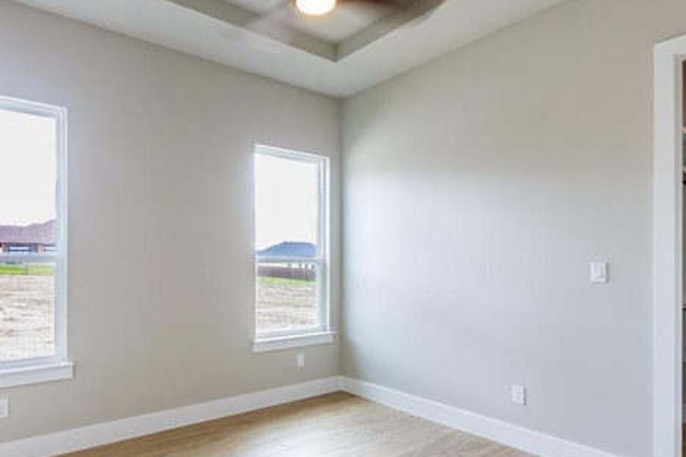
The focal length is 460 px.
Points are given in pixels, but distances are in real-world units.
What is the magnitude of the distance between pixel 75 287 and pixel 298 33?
246 centimetres

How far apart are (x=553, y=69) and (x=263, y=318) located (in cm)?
286

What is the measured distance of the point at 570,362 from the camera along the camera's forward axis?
9.71ft

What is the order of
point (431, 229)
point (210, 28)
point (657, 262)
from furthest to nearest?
point (431, 229)
point (210, 28)
point (657, 262)

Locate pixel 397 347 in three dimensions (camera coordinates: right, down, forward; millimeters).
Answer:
(464, 1046, 4012)

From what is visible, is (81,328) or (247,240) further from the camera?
(247,240)

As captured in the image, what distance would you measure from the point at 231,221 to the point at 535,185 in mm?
2290

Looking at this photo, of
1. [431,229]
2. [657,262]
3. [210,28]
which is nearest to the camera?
[657,262]

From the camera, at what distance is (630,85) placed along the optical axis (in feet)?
9.24

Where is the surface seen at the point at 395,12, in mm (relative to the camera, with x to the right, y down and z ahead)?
(356, -1504, 3395)

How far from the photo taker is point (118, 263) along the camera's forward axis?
10.3ft

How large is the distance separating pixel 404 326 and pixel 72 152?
2.87 meters

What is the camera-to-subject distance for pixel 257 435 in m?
3.22

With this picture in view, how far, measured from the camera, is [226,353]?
3689 mm

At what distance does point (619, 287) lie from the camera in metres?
2.78

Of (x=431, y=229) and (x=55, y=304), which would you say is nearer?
(x=55, y=304)

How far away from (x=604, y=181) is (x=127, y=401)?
3.44m

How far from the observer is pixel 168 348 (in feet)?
11.0

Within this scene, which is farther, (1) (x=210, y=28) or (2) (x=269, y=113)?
(2) (x=269, y=113)

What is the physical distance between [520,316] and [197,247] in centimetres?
243

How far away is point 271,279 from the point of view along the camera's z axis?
13.5ft

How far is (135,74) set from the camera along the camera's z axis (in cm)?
332

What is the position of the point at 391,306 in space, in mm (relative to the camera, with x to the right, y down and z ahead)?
(418, 697, 4088)
